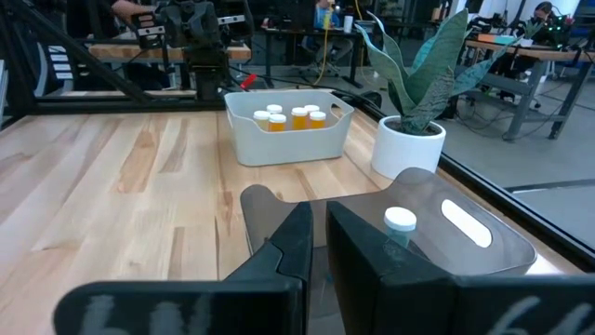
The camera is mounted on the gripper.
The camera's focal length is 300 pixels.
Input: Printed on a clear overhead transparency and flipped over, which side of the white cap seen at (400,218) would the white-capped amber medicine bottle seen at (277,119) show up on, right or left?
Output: Right
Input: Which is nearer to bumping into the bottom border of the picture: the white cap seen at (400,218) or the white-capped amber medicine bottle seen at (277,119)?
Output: The white cap
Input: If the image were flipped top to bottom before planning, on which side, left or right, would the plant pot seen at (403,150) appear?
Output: Right
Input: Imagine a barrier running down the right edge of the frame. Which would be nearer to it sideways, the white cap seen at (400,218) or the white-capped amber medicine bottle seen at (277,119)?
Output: The white cap
